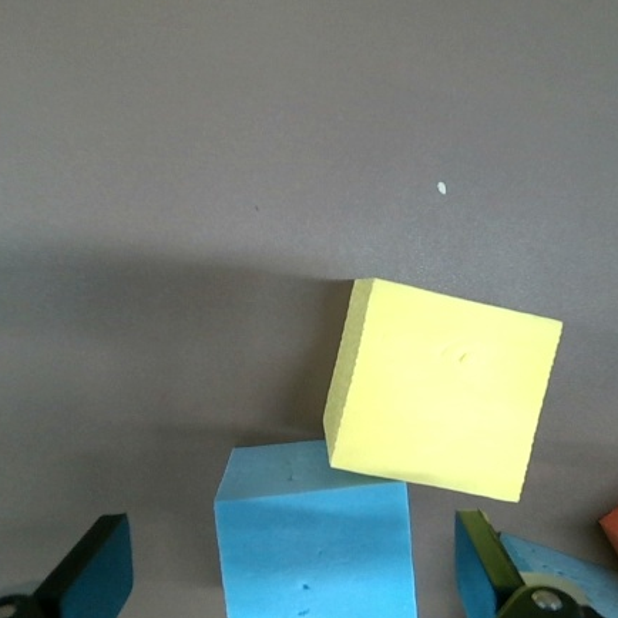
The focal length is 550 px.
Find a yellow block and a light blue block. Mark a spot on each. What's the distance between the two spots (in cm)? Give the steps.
Yellow block: pixel (437, 386), depth ≈ 16.8 cm
Light blue block: pixel (315, 536), depth ≈ 17.2 cm
Difference across the image ≈ 6.0 cm
Depth difference = 17.2 − 16.8 = 0.4 cm
Straight-line distance = √(difference across the image² + depth difference²) = √(6.0² + 0.4²) = 6.0 cm
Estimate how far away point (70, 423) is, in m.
0.221
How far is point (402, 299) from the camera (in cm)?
16.5
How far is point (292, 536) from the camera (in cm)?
17.2
